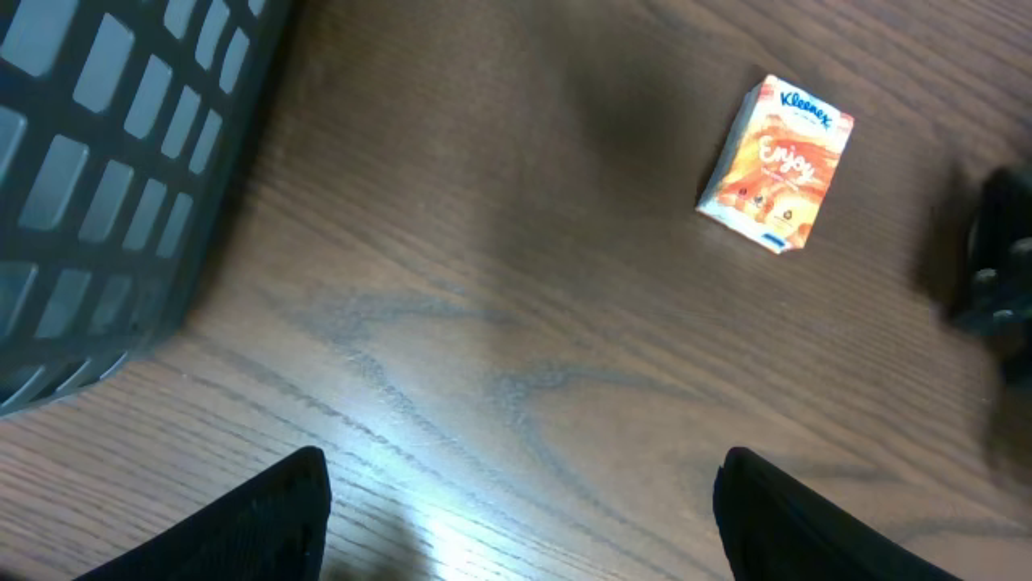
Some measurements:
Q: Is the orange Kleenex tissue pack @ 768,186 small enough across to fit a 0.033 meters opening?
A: no
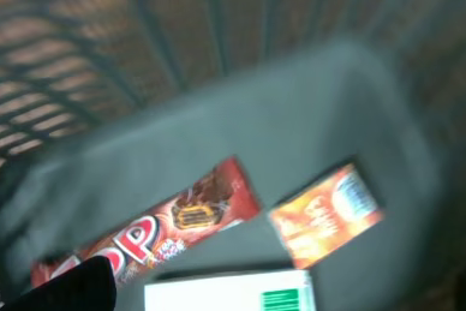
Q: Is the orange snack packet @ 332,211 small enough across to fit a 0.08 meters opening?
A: yes
